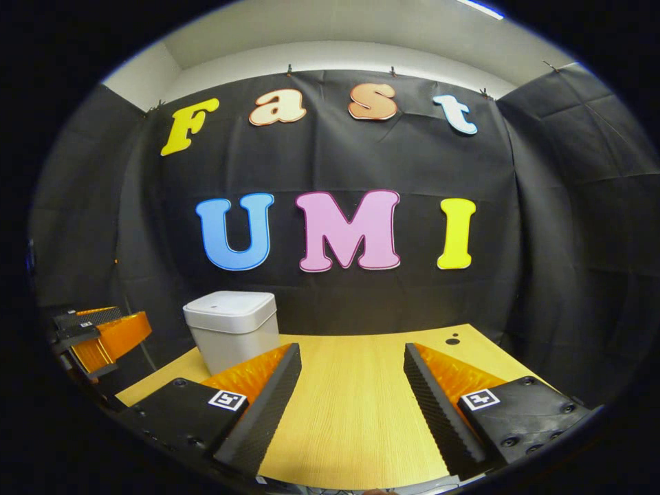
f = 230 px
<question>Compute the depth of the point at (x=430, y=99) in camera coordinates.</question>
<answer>675 mm</answer>
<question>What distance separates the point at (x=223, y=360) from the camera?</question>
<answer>425 mm</answer>
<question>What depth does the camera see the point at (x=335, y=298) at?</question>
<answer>785 mm</answer>
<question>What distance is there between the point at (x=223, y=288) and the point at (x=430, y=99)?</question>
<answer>1240 mm</answer>
